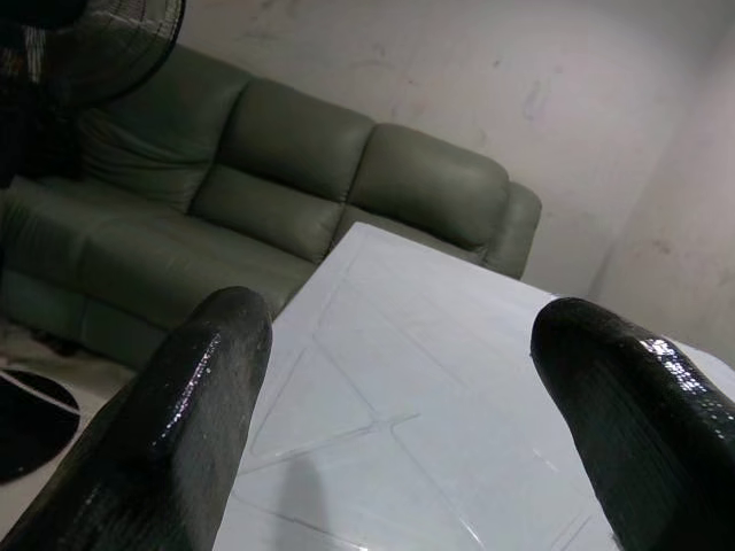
- 3D dist pixel (616,437) to pixel (640,528): 1.3cm
- pixel (493,284) depth (from camera): 82.5cm
- depth reading for pixel (271,520): 20.5cm
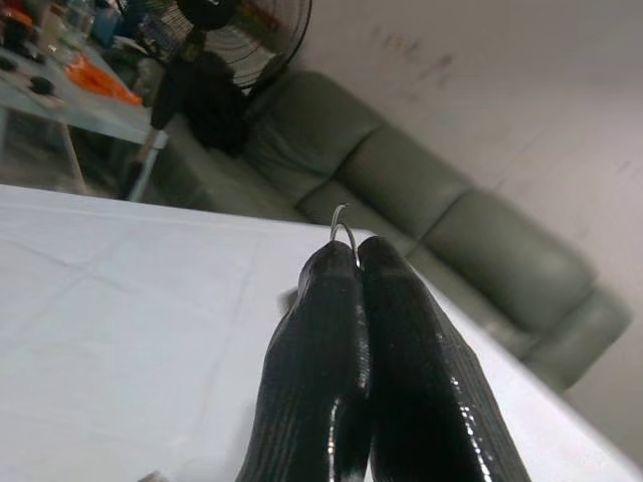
- 3D dist pixel (43,322) to pixel (209,406): 10.8cm
- pixel (465,364) depth (from camera): 6.1cm
- depth reading for pixel (45,379): 21.0cm
